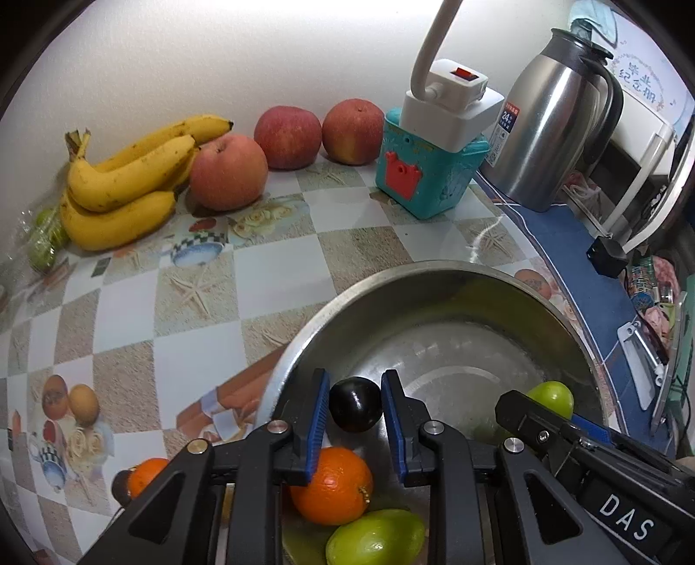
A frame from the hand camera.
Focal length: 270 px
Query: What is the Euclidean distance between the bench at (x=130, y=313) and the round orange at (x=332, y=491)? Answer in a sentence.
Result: Going straight from the bench at (x=130, y=313) to the round orange at (x=332, y=491) covers 184 mm.
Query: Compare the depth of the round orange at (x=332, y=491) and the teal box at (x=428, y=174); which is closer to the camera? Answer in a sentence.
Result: Between the teal box at (x=428, y=174) and the round orange at (x=332, y=491), the nearer to the camera turns out to be the round orange.
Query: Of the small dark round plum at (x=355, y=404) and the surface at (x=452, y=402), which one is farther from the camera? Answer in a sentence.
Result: Of the surface at (x=452, y=402) and the small dark round plum at (x=355, y=404), the one with the larger depth is the surface at (x=452, y=402).
